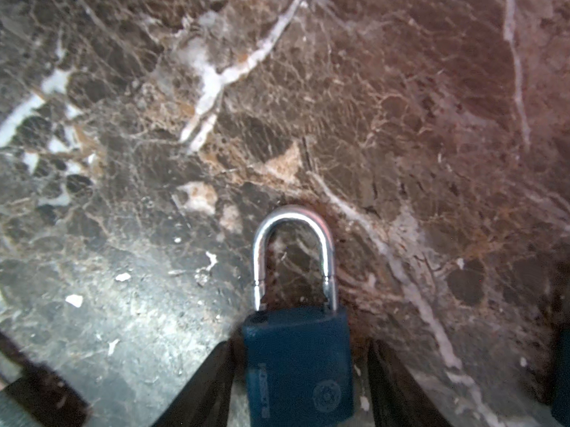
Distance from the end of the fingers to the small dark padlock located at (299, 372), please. 0.4 in
